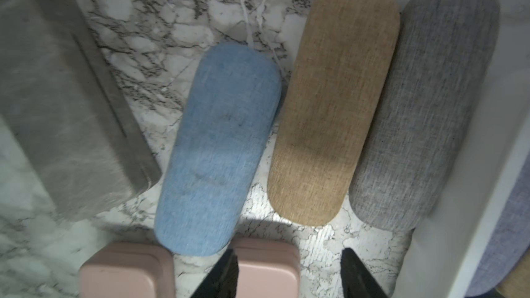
does the light blue case at (229, 111) fall within 20 cm of gripper tips
A. Yes
B. No
A
